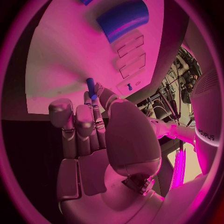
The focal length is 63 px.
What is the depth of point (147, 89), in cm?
38.2
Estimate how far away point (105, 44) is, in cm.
8.3
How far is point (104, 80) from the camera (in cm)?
16.7
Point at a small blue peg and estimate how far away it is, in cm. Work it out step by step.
Pixel: (91, 87)
Opposite edges: (89, 78), (94, 100)
Size in the image = sqrt((94 - 89)^2 + (100 - 78)^2) = 23 px
Real size: about 4.5 cm
Depth = focal length * real size / size in the image = 63 * 4.5 / 23 = 12.3 cm
